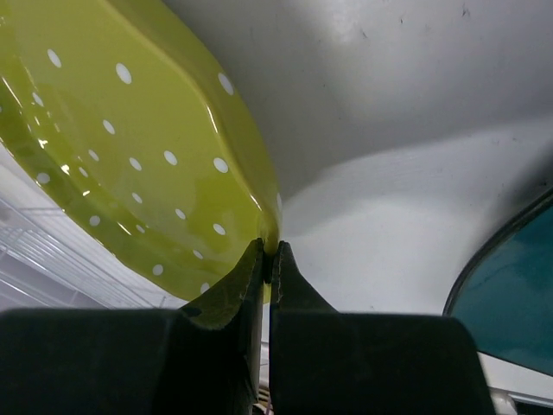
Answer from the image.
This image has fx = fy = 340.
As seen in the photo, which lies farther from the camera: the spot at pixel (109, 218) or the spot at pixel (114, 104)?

spot at pixel (109, 218)

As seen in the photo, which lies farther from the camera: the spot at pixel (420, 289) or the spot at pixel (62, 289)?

spot at pixel (62, 289)

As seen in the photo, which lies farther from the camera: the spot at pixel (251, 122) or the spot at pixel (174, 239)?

spot at pixel (174, 239)

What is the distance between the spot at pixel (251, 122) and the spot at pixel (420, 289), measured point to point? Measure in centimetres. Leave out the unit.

15.2

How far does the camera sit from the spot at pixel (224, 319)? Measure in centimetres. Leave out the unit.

6.6

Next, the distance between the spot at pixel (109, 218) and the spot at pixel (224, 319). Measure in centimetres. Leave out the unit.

19.6

